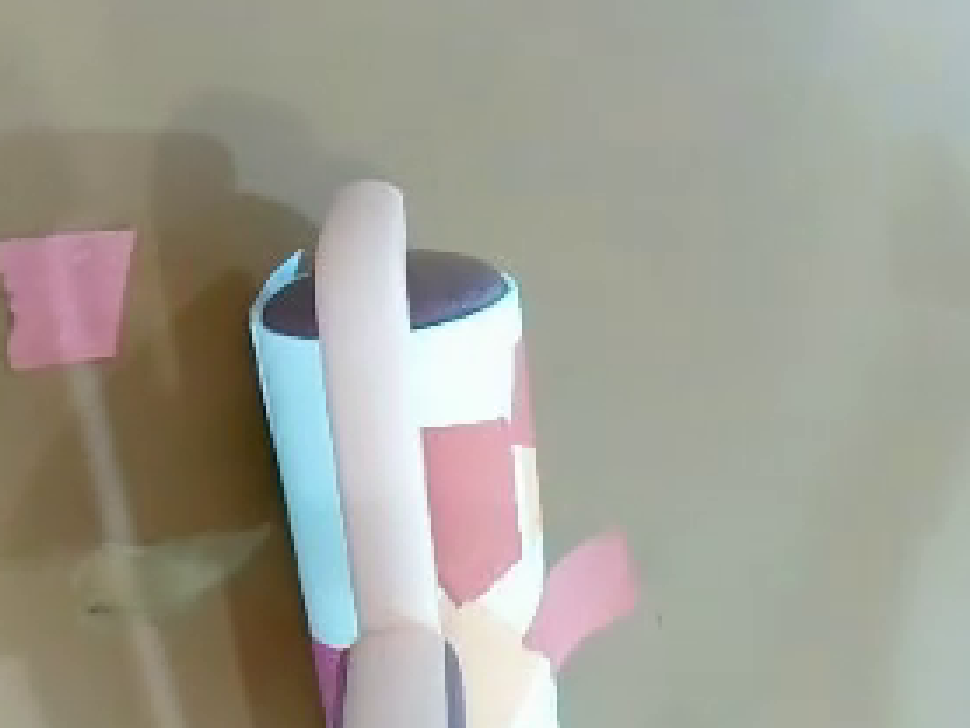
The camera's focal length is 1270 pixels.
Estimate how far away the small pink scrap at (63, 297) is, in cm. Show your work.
Physical size ≈ 2.0 cm
Edges: (63, 232), (63, 365)
Size in the image = 365 − 232 = 133 px
Distance from the camera = focal length × physical size ÷ size in the image = 1270 × 2.0 ÷ 133 = 19.1 cm
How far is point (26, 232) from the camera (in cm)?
18.0
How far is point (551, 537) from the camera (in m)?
0.28
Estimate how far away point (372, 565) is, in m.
0.16
